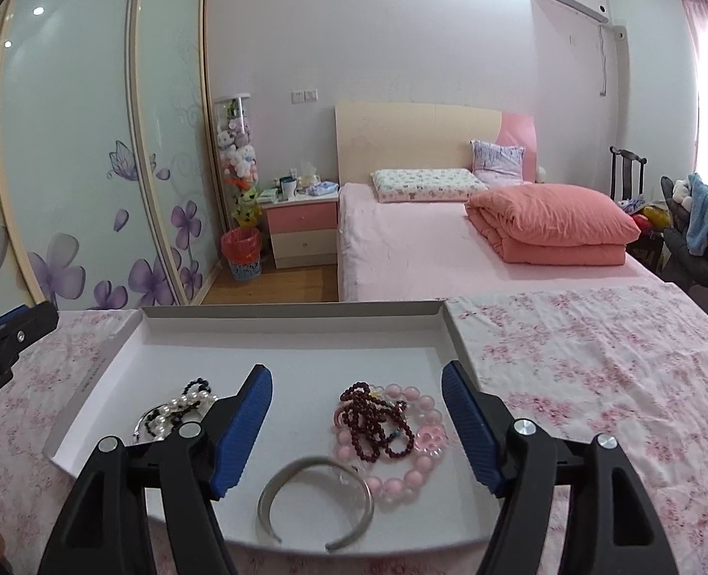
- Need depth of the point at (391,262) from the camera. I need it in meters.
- 1.08 metres
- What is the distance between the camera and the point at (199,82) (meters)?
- 1.53 metres
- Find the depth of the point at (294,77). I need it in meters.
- 1.68 metres
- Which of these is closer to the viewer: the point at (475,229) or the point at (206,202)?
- The point at (475,229)
